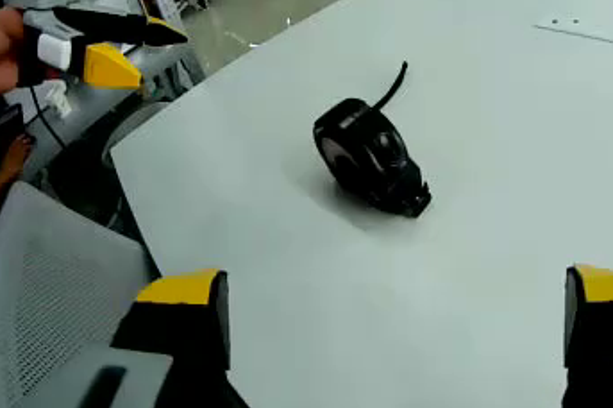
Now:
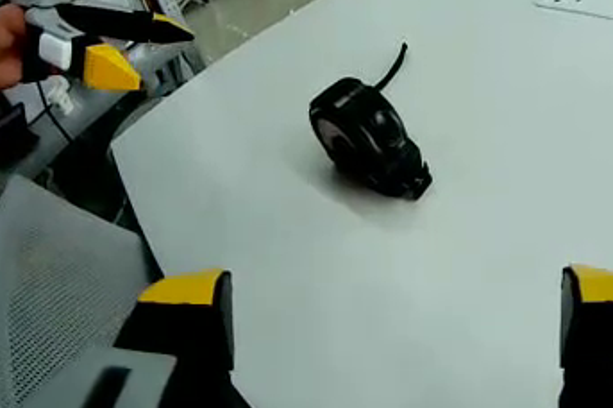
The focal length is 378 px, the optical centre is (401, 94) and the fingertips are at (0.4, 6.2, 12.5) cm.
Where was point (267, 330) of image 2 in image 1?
[268, 337]
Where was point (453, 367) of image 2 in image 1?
[453, 374]
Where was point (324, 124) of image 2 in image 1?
[327, 143]
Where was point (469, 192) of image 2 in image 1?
[468, 206]
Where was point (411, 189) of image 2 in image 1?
[412, 207]
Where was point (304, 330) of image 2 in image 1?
[306, 338]
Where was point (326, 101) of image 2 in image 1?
[330, 121]
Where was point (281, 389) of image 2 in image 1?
[280, 391]
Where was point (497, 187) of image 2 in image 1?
[495, 204]
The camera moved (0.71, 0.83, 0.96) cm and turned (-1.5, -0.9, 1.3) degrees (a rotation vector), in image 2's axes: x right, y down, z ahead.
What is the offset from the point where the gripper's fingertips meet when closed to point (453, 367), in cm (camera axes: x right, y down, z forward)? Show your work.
Same point in image 1: (453, 374)
Lens distortion: large, but it mostly cancels out here
Without the rotation = (453, 374) rotated by (1.5, 0.9, -1.3) degrees = (464, 358)
Parallax in x = 464 - 453 = 11 px
Pixels from centre = 464 - 401 = 63 px
Depth = (focal length · move right - pixels from centre · move ahead) / parallax = (378 · 0.71 - 63 · 0.96) / 11 = (268.38 - 60.48) / 11 = 207.9 / 11 = 18.9 cm
Right of the camera ≈ 3.2 cm
Down from the camera ≈ 17.0 cm
Offset = (right, down, depth) - fingertips = (3.2, 17.0, 18.9) - (0.4, 6.2, 12.5) = (2.8, 10.8, 6.4) cm
Would the fingertips close on that exact spot? no
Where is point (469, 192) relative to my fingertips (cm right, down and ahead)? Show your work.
Same point in image 1: (468, 206)
Lens distortion: small
Without the rotation = (468, 206) rotated by (1.5, 0.9, -1.3) degrees = (476, 194)
Parallax in x = 476 - 469 = 7 px, too small to triangulate
Estimated depth ≈ 29.3 cm
Right of the camera ≈ 5.4 cm
Down from the camera ≈ 7.8 cm
Offset = (right, down, depth) - fingertips = (5.4, 7.8, 29.3) - (0.4, 6.2, 12.5) = (5.0, 1.6, 16.8) cm
Would the fingertips close on that exact spot? no
